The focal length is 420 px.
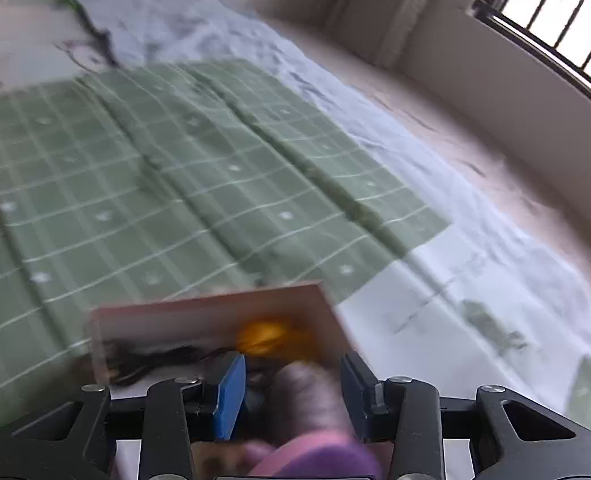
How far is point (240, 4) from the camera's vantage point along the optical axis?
135.3cm

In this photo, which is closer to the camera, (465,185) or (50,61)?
(50,61)

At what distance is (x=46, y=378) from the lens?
0.906ft

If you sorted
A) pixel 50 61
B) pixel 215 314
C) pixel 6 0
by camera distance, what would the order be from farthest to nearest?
pixel 6 0 > pixel 50 61 > pixel 215 314

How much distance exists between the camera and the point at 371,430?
3.70 inches

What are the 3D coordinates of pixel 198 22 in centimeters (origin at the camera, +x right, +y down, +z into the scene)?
(-22.5, -51.2, 88.8)

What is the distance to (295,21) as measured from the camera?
5.315 feet

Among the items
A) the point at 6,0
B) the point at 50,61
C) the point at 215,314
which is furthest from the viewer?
the point at 6,0

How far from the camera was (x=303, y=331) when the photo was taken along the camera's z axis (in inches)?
14.24

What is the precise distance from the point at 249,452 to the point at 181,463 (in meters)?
0.231

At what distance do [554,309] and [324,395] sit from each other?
45.9 cm

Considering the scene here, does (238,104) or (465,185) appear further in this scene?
(465,185)

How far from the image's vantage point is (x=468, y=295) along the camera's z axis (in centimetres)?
51.0

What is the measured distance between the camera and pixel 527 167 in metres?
1.375

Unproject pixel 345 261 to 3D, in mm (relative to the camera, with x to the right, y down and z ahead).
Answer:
(56, 24, 474)

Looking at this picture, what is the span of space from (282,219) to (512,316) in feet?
1.079

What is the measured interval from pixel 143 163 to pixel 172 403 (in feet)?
1.460

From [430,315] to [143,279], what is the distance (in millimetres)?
301

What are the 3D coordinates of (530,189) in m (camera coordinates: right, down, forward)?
(0.772, -0.175, 1.237)

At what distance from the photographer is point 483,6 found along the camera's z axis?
1.349 m

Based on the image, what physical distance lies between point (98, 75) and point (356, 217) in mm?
458

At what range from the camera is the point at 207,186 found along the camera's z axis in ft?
1.593

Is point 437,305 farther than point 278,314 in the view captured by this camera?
Yes
